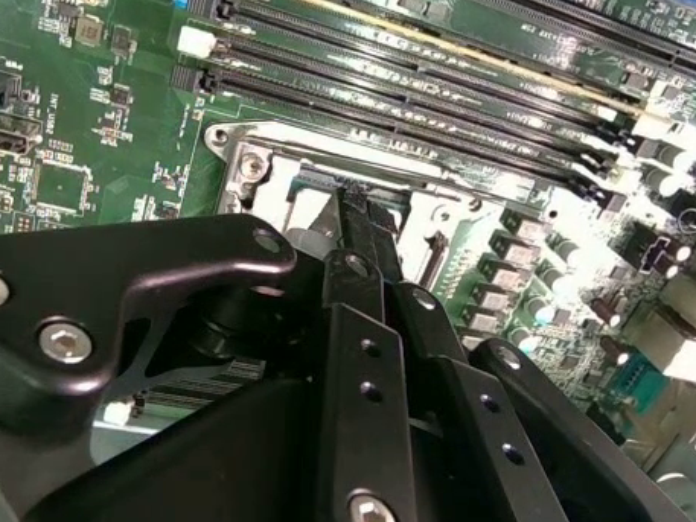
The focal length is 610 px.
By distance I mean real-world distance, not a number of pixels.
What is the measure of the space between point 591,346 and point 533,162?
96mm

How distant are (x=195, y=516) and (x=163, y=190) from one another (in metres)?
0.15

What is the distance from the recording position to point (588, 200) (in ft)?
0.70

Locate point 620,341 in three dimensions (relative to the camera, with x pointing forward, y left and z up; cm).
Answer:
(26.6, -11.6, -3.5)

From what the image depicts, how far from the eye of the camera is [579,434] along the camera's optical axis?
0.11 meters

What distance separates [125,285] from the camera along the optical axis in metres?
0.08

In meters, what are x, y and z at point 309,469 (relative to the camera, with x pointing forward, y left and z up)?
(0.073, 0.005, -0.025)

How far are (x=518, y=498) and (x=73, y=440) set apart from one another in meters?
0.06

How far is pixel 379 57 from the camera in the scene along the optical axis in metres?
0.19

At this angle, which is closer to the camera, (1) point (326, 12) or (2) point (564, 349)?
(1) point (326, 12)

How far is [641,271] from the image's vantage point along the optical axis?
0.24 m

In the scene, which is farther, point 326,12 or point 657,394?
point 657,394

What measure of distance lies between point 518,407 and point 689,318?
164 millimetres

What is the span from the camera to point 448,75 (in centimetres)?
19.5

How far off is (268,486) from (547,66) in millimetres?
175

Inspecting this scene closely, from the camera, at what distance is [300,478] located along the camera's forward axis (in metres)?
0.07

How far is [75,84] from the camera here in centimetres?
17.5

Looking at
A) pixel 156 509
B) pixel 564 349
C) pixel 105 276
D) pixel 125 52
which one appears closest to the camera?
pixel 156 509

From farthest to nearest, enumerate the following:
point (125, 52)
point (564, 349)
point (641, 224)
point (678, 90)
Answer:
point (564, 349)
point (641, 224)
point (678, 90)
point (125, 52)

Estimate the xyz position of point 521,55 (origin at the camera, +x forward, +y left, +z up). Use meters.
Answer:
(0.198, -0.056, 0.067)

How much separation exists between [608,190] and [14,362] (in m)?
0.20

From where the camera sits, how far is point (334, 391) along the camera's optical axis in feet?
0.27

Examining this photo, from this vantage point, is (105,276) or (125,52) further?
(125,52)
